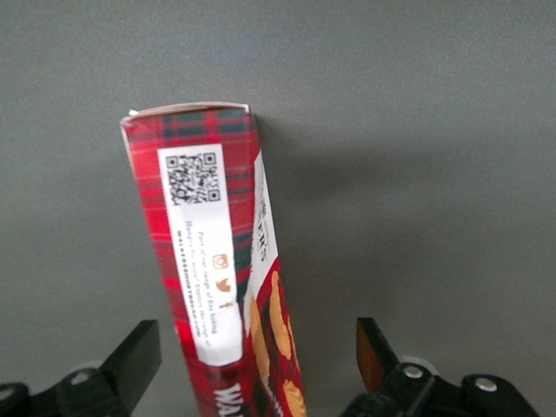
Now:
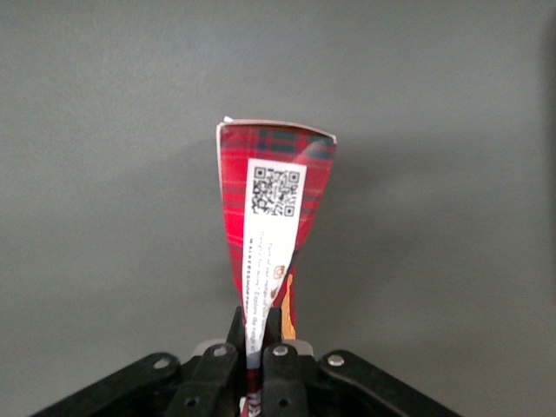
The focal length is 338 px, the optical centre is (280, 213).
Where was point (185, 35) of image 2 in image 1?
out of view
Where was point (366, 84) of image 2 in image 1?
[408, 46]
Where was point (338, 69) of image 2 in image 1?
[375, 28]
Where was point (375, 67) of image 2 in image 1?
[420, 25]
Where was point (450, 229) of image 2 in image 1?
[503, 223]
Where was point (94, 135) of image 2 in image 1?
[81, 107]
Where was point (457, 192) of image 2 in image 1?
[513, 178]
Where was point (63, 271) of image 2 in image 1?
[46, 271]
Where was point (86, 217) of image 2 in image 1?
[72, 207]
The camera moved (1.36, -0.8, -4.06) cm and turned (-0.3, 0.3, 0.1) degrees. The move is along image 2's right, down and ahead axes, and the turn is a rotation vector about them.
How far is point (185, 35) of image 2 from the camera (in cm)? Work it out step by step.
Match in image 1: out of view, so can't triangulate
Depth ≈ 22.2 cm
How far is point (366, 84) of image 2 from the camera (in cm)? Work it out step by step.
Match in image 1: (408, 46)
Lens distortion: small
With the camera's turn undone = (408, 46) rotated by (0.3, -0.3, -0.1) degrees = (406, 44)
Shift in x = 406 − 366 = 40 px
Pixels from centre = 406 − 280 = 126 px
Depth = (focal length × move right − pixels from centre × move ahead) / shift = (338 × 1.36 − 126 × (-4.06)) / 40 = (459.68 − (-511.56)) / 40 = 971.24 / 40 = 24.3 cm
